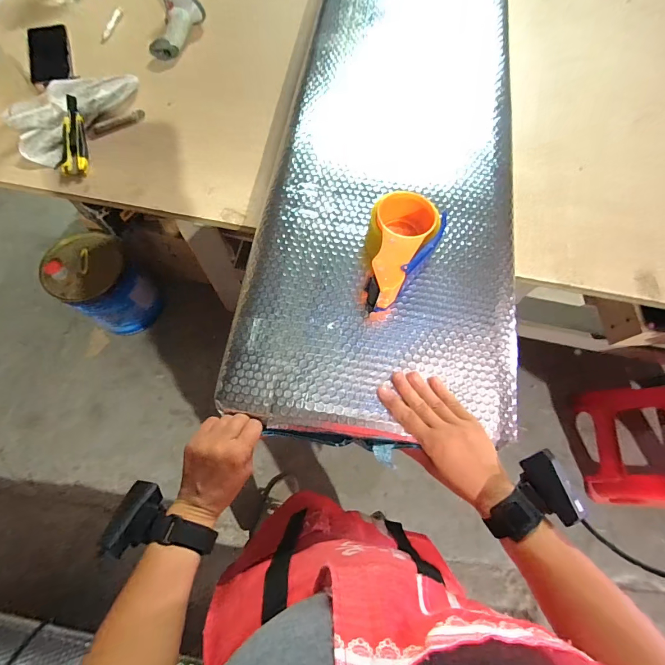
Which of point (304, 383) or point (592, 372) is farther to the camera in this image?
point (592, 372)

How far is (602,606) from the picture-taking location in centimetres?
31.6

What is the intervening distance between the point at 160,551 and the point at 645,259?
0.84 meters

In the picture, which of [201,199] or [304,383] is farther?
[201,199]

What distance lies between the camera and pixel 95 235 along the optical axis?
3.603ft

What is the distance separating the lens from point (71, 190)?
0.61 meters

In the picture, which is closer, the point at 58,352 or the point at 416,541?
the point at 416,541

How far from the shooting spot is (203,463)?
15.23 inches

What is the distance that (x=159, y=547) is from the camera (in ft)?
1.16

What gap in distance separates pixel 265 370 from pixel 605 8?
3.939 feet

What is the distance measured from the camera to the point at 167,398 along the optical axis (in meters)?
1.22

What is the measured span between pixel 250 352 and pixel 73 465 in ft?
3.88

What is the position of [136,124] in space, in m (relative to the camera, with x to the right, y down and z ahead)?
(-0.358, -0.379, 0.642)

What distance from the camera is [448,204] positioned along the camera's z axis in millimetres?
530

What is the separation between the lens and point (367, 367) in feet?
1.45

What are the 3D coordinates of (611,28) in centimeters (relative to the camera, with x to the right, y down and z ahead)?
(66.4, -72.1, 83.4)

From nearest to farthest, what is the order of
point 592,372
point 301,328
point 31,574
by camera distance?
point 301,328
point 31,574
point 592,372

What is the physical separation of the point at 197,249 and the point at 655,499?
5.210 feet

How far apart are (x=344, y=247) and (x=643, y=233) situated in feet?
1.91

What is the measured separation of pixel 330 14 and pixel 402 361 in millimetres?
686

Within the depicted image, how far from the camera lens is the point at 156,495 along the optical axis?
38.2 cm

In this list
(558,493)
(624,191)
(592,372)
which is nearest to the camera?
(558,493)

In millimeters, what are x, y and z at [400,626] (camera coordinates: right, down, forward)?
(48, 205, 245)
